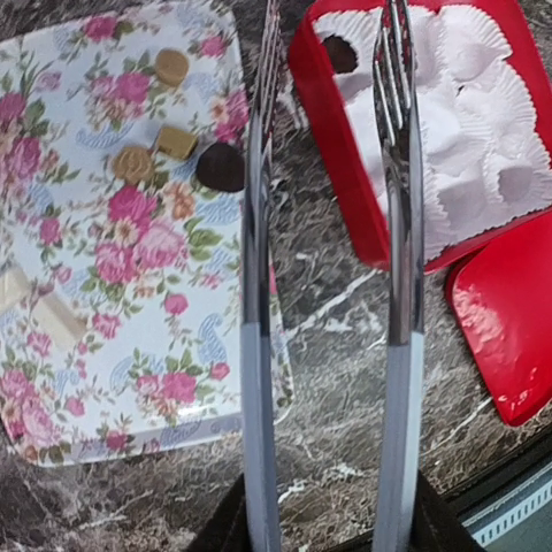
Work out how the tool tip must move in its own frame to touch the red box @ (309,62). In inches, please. left 0.4 inches / up 4.7 inches / forward 7.3 inches
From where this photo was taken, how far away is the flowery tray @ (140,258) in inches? 9.1 inches
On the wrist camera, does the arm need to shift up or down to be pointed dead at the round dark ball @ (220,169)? up
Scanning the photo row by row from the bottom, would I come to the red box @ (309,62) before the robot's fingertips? no
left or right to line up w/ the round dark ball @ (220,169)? left
